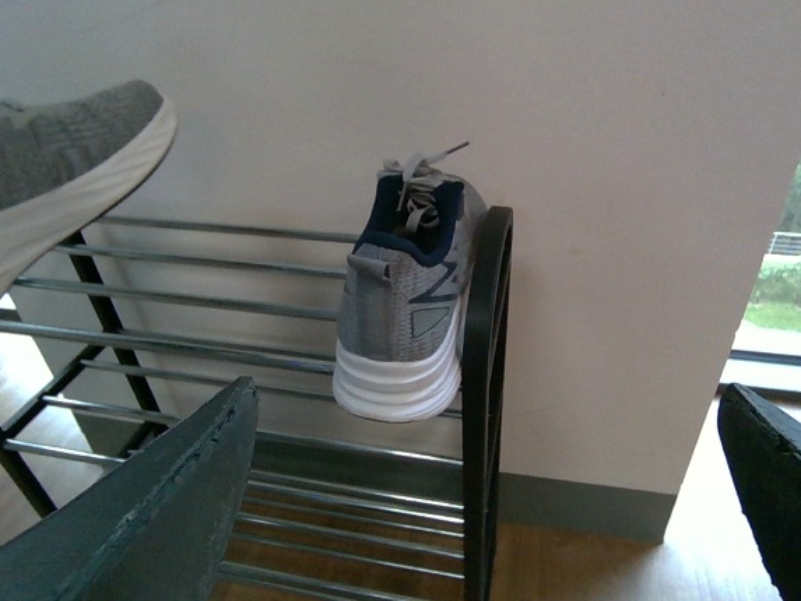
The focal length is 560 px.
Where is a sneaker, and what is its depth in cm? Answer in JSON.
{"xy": [397, 371], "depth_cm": 31.9}
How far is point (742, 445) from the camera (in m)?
0.09
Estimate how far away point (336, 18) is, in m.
0.48
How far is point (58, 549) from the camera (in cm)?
6.0
